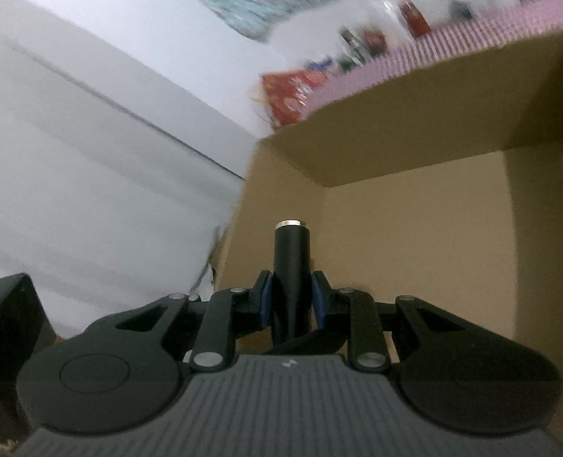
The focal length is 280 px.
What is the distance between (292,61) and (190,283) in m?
1.290

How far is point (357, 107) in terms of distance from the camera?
0.700 ft

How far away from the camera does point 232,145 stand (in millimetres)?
1184

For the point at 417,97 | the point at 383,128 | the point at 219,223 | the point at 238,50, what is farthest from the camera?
the point at 219,223

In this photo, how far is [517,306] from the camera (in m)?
0.149

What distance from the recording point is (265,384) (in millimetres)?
53

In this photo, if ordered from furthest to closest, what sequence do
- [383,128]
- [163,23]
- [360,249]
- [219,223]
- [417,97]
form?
[219,223] → [163,23] → [360,249] → [383,128] → [417,97]

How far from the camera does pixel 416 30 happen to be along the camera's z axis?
2.864 ft

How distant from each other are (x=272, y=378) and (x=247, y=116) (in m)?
1.168

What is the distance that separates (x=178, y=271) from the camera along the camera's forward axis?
4.130 feet

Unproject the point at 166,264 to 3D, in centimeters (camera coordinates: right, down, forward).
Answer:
(-54.4, 17.1, 121.9)

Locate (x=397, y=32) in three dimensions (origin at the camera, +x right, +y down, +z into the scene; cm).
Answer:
(52.7, -90.4, 95.6)

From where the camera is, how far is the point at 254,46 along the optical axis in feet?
3.983

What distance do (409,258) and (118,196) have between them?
1187 mm

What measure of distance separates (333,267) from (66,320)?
118.9cm

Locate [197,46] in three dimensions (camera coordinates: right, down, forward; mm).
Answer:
(-377, -790, 981)

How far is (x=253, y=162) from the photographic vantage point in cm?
29.8

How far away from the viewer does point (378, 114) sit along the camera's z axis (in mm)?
212

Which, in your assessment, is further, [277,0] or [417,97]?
[277,0]

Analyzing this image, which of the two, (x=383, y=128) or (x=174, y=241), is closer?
(x=383, y=128)

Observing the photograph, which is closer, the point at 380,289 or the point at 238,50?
the point at 380,289

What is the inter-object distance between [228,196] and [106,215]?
2.142 ft

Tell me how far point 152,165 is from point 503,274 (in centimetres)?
131.4
